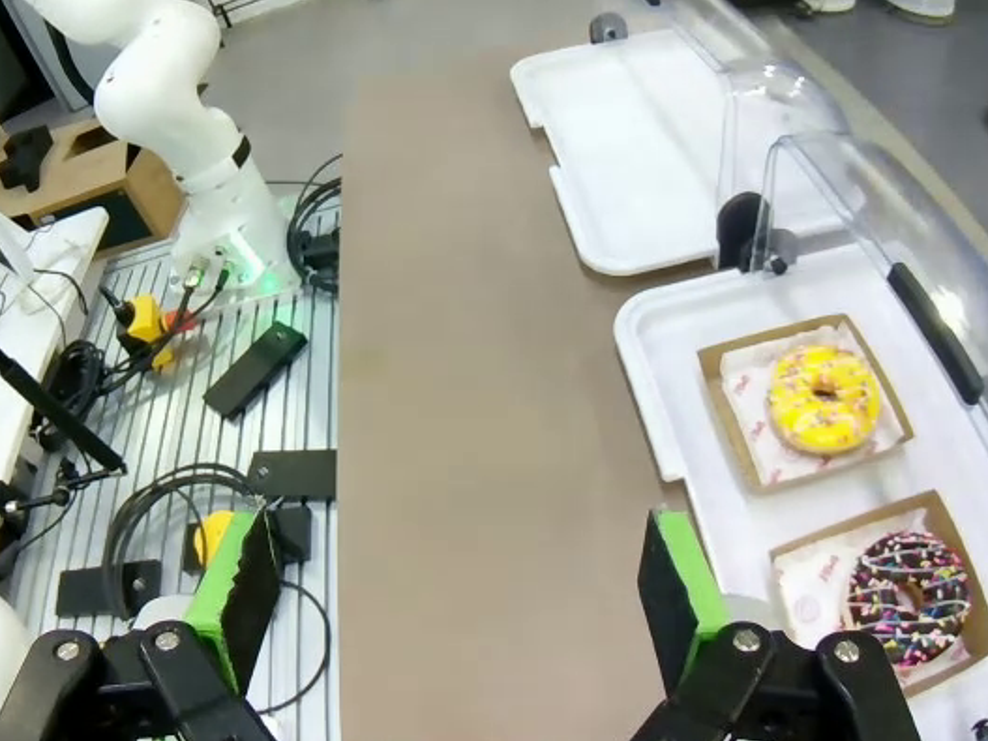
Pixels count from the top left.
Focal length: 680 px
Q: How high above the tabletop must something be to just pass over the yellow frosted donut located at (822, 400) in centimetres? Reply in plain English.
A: It reaches 2.6 centimeters.
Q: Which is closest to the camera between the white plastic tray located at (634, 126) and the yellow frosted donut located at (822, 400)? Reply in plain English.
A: Pretty sure it's the yellow frosted donut.
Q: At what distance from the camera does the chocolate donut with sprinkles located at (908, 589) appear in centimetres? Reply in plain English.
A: Its depth is about 33.2 centimeters.
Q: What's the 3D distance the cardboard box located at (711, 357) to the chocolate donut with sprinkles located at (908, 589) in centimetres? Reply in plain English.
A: I get 24.0 centimeters.
